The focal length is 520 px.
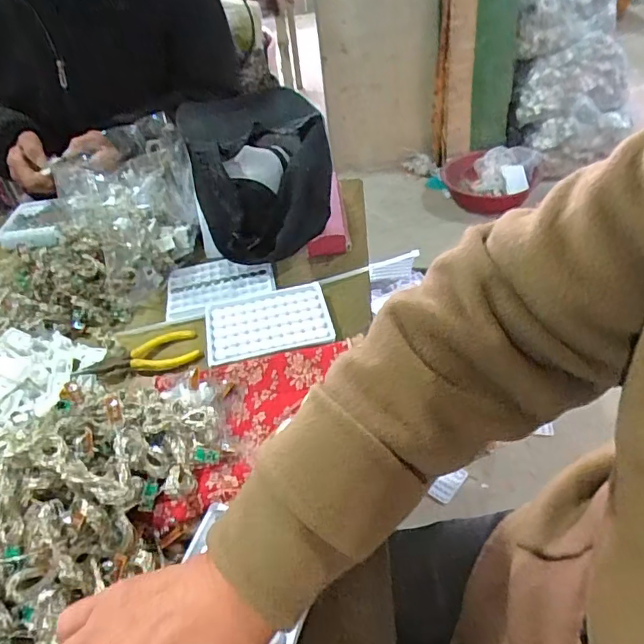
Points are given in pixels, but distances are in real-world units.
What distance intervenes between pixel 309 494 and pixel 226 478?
0.557ft

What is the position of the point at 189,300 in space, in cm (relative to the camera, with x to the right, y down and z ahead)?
(-15.2, -2.5, 59.8)

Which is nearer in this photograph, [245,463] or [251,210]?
[245,463]

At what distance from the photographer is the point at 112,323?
0.593 metres

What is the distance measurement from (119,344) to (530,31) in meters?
1.617

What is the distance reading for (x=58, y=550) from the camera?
339 mm

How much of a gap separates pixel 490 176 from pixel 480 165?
0.309ft

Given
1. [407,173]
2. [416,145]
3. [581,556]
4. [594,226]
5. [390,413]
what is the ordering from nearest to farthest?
[594,226]
[390,413]
[581,556]
[407,173]
[416,145]

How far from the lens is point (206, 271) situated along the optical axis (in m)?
0.632

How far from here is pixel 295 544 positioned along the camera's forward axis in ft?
0.820

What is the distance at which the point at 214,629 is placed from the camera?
0.810 feet

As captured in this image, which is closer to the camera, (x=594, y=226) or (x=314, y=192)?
(x=594, y=226)

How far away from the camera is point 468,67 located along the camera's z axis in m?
1.804

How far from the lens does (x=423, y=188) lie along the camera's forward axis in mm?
2113

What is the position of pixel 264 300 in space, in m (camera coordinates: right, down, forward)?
(-0.063, -0.024, 0.569)

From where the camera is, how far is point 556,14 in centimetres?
158.8

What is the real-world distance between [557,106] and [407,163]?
0.584m

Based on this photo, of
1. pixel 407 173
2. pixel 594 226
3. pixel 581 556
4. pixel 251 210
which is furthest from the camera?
pixel 407 173

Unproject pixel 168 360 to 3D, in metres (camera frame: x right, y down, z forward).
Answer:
(-0.157, 0.039, 0.535)

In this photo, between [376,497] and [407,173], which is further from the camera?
[407,173]

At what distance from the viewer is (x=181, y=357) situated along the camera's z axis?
540 mm

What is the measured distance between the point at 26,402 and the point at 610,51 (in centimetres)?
192.2

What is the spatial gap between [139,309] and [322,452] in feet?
1.367
